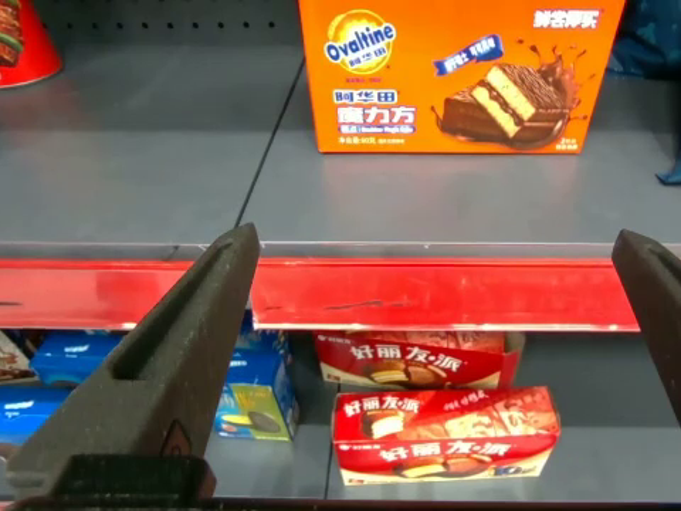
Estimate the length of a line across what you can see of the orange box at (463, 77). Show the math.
Actual span ~ 17.4 cm
Opposite edges: (307, 77), (602, 77)
Apparent span = 602 - 307 = 295 px
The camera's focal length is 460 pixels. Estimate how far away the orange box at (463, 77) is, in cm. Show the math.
Depth = focal length * actual span / apparent span = 460 * 17.4 / 295 = 27.1 cm
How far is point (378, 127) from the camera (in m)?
0.29
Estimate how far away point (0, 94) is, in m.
0.39
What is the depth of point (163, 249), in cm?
24.4
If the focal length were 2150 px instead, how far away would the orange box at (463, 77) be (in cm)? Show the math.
Depth = focal length * actual span / apparent span = 2150 * 17.4 / 295 = 126.8 cm
